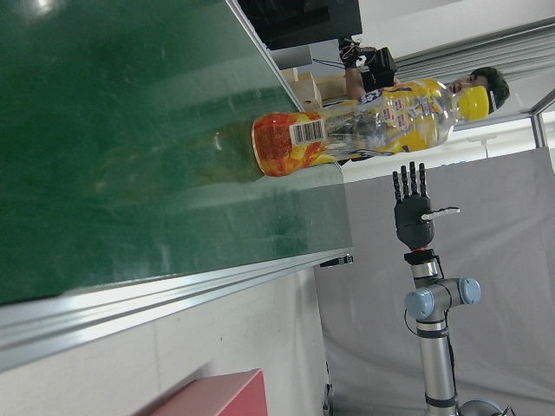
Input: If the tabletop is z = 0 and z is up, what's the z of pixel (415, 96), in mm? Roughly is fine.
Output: 157 mm
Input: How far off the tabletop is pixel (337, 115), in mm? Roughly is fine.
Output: 82 mm
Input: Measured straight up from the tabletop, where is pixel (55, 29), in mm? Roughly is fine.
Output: 0 mm
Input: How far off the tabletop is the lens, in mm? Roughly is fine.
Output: 107 mm
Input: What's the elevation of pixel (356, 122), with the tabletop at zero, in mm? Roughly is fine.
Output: 100 mm
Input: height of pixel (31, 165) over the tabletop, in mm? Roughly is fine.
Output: 0 mm
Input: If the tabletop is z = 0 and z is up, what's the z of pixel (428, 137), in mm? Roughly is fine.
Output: 165 mm
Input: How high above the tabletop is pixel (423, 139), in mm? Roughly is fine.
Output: 161 mm
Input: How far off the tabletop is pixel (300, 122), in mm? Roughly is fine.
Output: 46 mm
